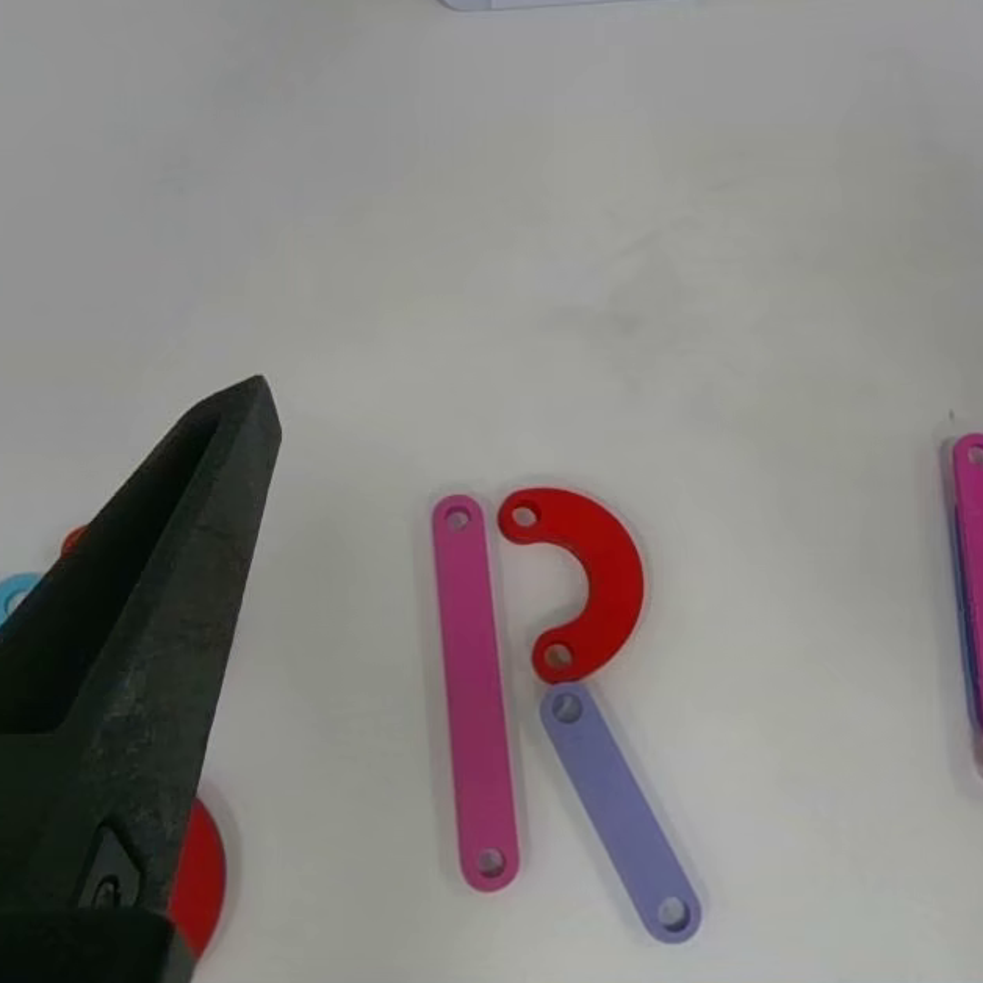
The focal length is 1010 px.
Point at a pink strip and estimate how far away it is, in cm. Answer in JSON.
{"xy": [475, 706], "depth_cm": 32.8}
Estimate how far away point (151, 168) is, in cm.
40.5
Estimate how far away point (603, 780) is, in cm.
32.5
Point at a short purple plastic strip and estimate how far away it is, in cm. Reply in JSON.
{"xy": [586, 750], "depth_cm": 32.7}
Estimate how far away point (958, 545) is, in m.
0.375
